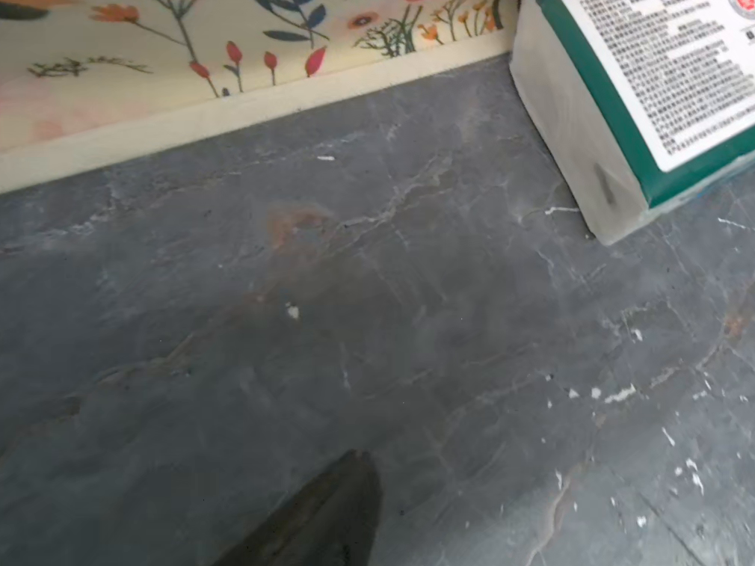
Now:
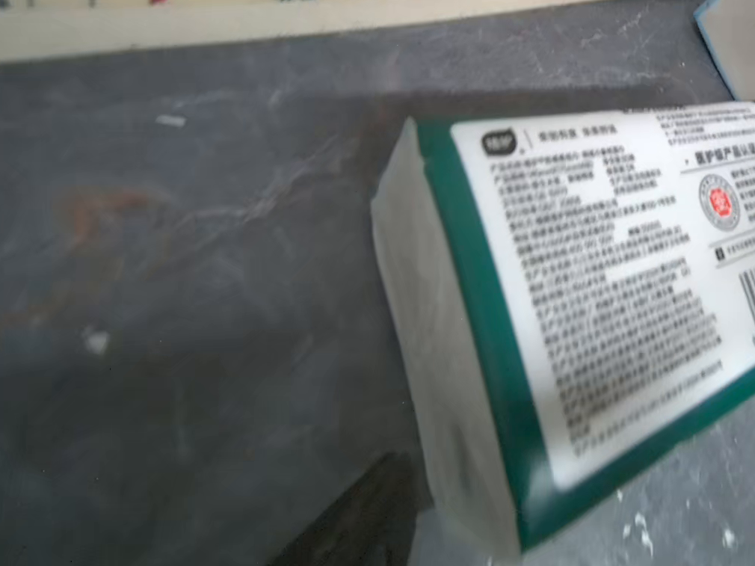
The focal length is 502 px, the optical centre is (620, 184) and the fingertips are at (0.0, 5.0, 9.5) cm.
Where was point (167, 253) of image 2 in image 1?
[328, 251]
